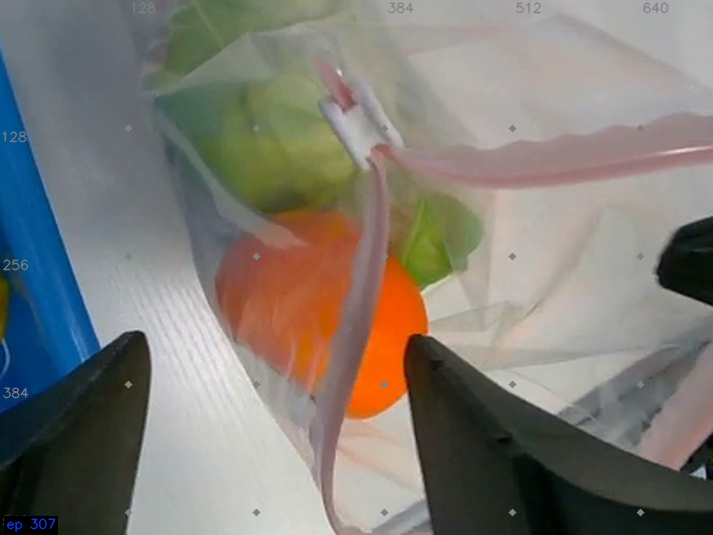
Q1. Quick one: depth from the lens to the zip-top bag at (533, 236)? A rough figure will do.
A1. 0.50 m

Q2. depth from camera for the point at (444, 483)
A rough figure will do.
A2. 0.11 m

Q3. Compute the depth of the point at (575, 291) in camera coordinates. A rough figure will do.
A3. 0.53 m

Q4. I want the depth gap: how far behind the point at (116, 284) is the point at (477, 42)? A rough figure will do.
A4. 0.08 m

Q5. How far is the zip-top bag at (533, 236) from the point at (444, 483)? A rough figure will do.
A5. 0.41 m

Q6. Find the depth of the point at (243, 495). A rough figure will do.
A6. 0.42 m

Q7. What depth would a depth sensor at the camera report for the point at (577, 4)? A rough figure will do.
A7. 0.49 m

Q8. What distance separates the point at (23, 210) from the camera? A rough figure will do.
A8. 0.23 m

